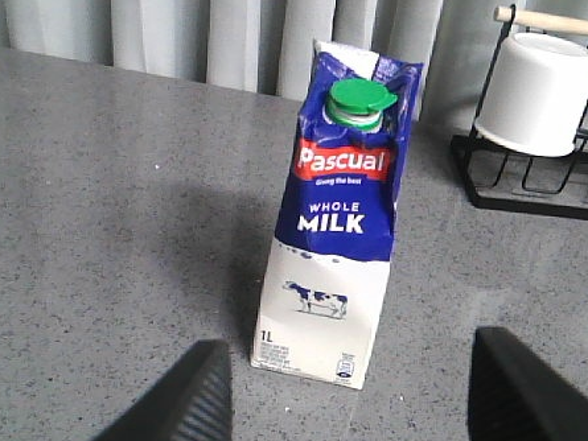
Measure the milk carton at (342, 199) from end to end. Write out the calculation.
Actual span ≈ 20.5 cm
Opposite edges: (305, 375), (373, 53)
Span in the image = sqrt((373 - 305)^2 + (375 - 53)^2) = 329 px
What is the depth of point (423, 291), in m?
0.523
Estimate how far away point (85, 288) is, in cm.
45.2
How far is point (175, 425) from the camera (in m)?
0.086
